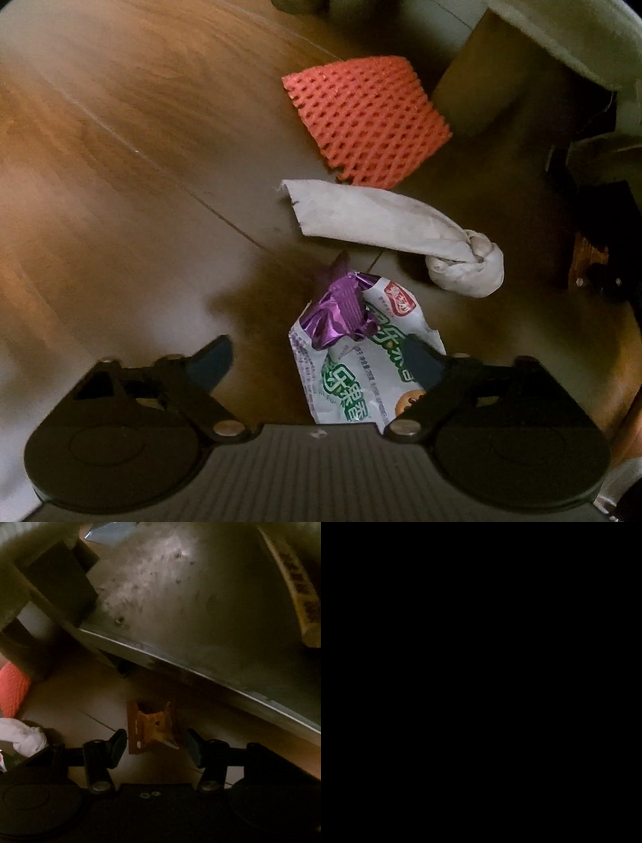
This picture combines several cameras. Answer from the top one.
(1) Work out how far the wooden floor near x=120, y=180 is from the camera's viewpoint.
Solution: The wooden floor near x=120, y=180 sits about 16cm away.
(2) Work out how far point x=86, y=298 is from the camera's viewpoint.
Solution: Point x=86, y=298 sits about 16cm away.
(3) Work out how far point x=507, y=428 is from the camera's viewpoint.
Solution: Point x=507, y=428 sits about 5cm away.
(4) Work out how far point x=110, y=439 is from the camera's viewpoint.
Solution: Point x=110, y=439 sits about 5cm away.
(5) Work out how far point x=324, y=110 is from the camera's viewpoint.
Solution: Point x=324, y=110 sits about 16cm away.
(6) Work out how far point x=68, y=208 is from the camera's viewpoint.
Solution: Point x=68, y=208 sits about 15cm away.
